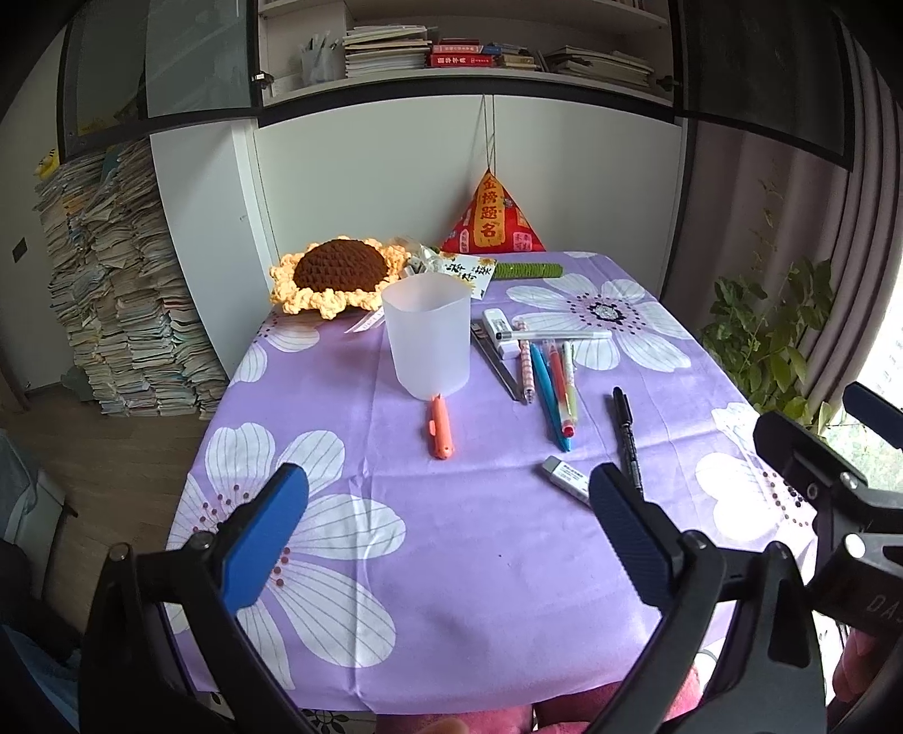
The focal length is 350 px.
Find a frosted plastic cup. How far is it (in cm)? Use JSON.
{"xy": [428, 338], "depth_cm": 27.9}
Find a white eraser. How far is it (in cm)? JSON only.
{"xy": [566, 479], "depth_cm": 23.5}
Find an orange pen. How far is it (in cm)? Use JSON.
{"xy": [439, 427], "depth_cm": 27.9}
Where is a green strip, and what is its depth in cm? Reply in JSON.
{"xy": [528, 271], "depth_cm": 49.8}
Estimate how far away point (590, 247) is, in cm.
80.8
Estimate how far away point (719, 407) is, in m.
0.29
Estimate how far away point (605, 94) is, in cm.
56.7
